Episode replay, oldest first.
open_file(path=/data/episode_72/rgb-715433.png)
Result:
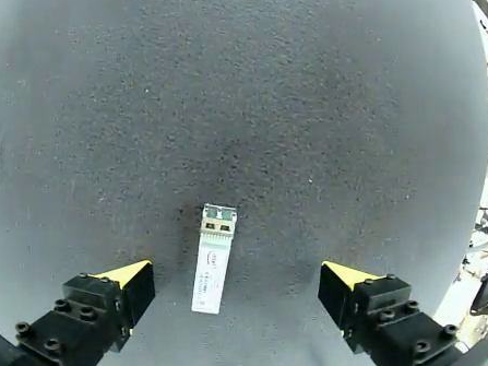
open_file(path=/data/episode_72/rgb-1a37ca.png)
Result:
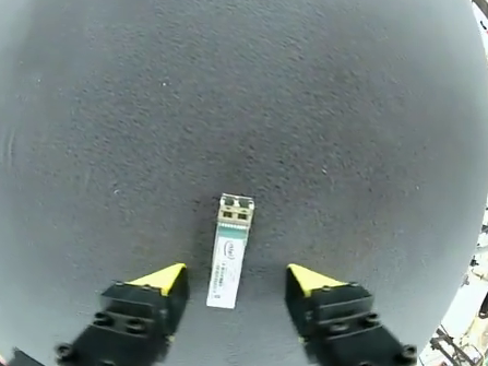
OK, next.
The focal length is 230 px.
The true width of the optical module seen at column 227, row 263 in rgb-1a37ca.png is 0.5in.
